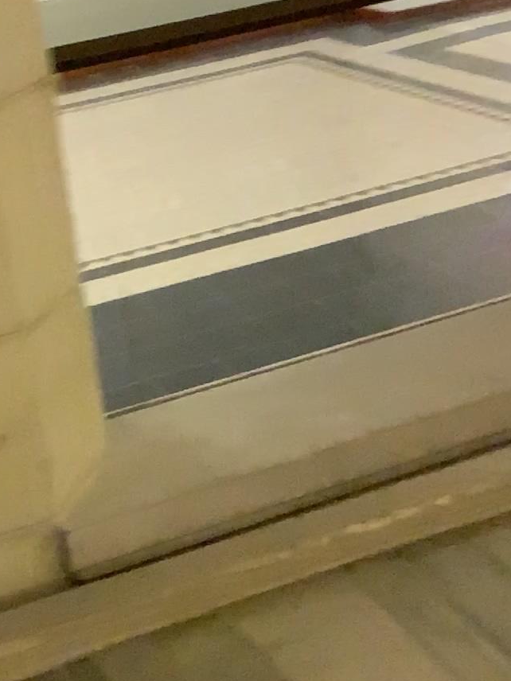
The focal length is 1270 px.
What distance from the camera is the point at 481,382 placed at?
2804 mm

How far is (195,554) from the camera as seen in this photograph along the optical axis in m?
2.40

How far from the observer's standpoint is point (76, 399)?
7.90 feet

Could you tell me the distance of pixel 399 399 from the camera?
275 centimetres

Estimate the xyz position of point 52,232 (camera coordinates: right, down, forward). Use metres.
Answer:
(-0.36, -0.19, 2.24)

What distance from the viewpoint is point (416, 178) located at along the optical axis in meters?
4.58

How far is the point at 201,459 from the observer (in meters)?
2.57

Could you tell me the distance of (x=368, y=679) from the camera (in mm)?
2112

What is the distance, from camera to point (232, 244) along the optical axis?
409cm

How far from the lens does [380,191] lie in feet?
14.7
